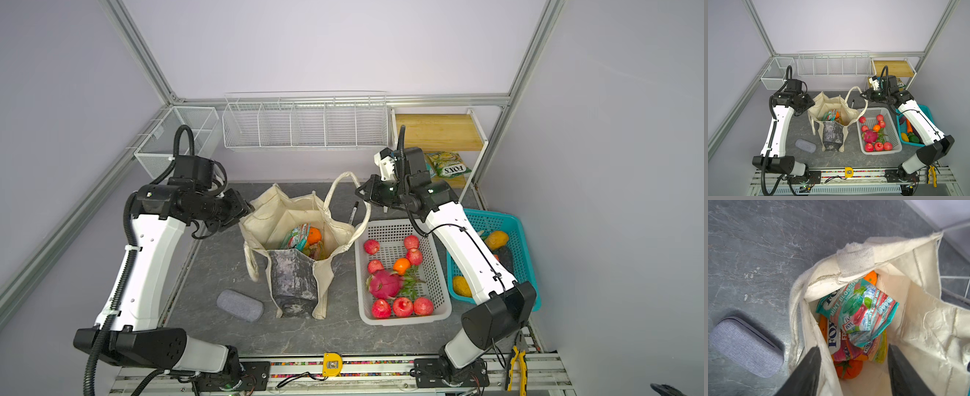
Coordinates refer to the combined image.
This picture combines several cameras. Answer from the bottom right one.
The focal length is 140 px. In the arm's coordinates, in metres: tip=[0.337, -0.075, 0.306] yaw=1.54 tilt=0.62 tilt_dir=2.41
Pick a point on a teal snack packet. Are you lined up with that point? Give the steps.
Teal snack packet: at (857, 309)
Where the gripper would land if it went straight down: (803, 298)
Offset right in the picture ≈ 0.087 m
Offset up in the picture ≈ -0.009 m
Picture right, in the arm's axes = (cos(yaw), sin(yaw)) = (cos(1.54), sin(1.54)) = (0.031, 1.000)
Picture up, in the arm's axes = (-sin(yaw), cos(yaw)) = (-1.000, 0.031)
Move = offset right × picture right + offset up × picture up = 0.087 × (0.031, 1.000) + (-0.009) × (-1.000, 0.031) = (0.012, 0.087) m
New position = tip + move = (0.337, -0.075) + (0.012, 0.087) = (0.349, 0.012) m
Distance to move = √(0.012² + 0.087²) = 0.088 m
Lined up (within 0.02 m)? 0.088 ≥ 0.02, so no
